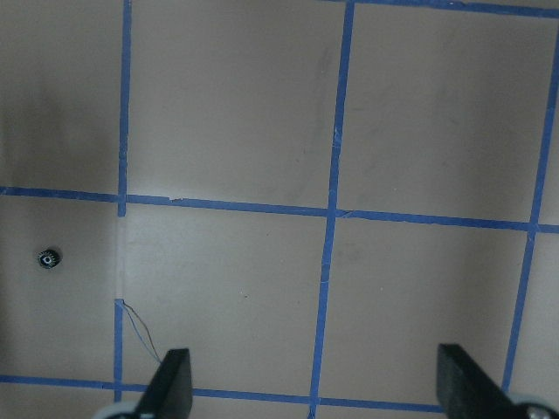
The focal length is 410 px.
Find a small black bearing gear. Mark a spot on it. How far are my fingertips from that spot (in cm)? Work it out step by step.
Where the fingertips would meet: at (311, 355), depth ≈ 16.0 cm
Small black bearing gear: at (49, 257), depth ≈ 47.9 cm
Ahead = object depth - fingertip depth = 47.9 - 16.0 = 31.9 cm
Right of the fingertips ≈ -28.6 cm
Down from the fingertips ≈ 0.0 cm
Total distance = √(ahead² + right² + down²) = √(31.9² + (-28.6)² + 0.0²) = 42.8 cm
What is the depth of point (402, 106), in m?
0.459
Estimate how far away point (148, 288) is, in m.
0.491
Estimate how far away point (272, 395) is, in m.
0.511
